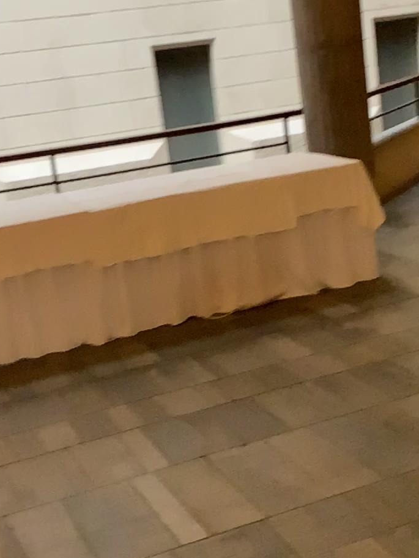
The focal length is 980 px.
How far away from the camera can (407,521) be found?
3.05 metres

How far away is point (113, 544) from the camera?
10.4ft

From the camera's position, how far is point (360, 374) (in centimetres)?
437

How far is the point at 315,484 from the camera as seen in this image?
3396 mm

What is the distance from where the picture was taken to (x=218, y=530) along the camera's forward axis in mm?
3177
